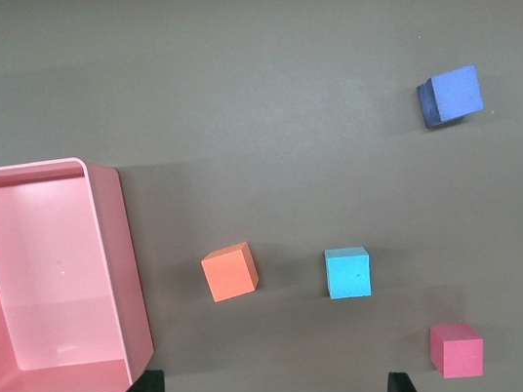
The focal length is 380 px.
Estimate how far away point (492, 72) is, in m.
0.539
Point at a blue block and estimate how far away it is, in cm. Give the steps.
Pixel: (347, 263)
Edge pixels: (327, 274), (369, 270)
Size in the image = √((369 − 327)² + (274 − 270)²) = 42 px
Actual size ≈ 5.8 cm
Distance = focal length × actual size ÷ size in the image = 380 × 5.8 ÷ 42 = 52.5 cm
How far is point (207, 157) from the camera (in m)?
0.557
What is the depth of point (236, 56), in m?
0.534
